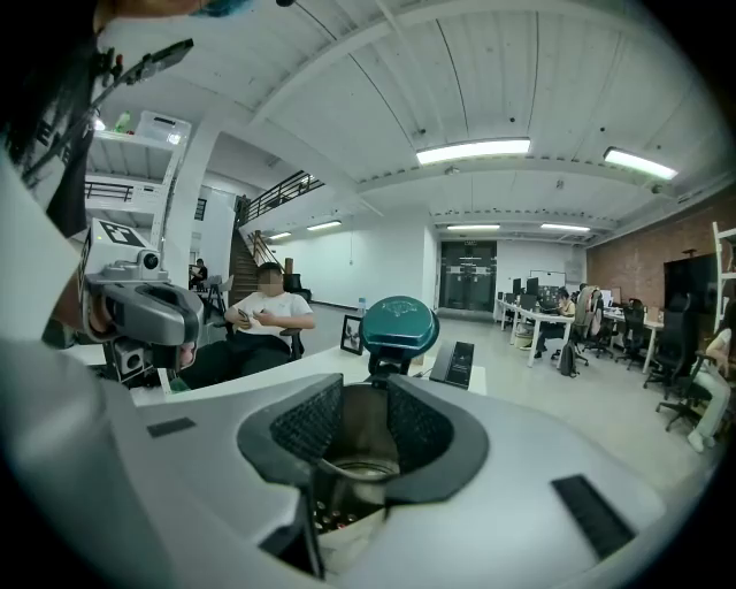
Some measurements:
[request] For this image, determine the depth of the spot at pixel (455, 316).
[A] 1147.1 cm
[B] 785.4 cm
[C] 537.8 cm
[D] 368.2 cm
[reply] [C]
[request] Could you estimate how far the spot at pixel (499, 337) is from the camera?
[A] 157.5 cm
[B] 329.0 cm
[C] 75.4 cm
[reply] [B]
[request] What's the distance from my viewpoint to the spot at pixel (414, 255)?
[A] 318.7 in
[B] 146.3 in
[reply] [B]
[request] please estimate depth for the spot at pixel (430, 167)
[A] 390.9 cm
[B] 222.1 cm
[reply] [B]
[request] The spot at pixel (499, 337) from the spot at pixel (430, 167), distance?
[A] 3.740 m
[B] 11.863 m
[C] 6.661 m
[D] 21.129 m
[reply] [A]
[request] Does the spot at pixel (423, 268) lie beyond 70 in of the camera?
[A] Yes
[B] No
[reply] [A]
